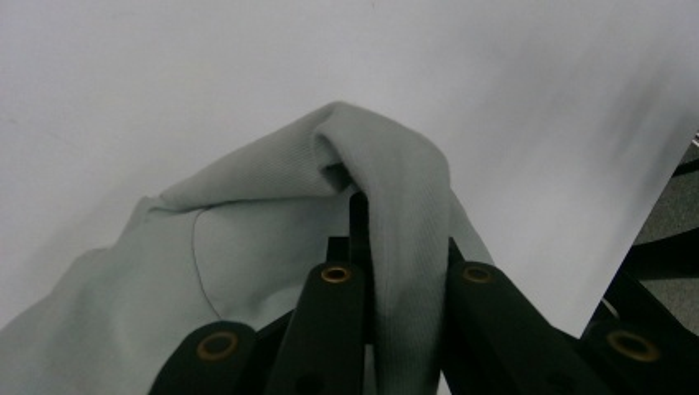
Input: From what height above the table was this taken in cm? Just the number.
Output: 25.0
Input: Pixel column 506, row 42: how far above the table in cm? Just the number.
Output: 0.0
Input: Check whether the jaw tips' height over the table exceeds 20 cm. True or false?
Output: false
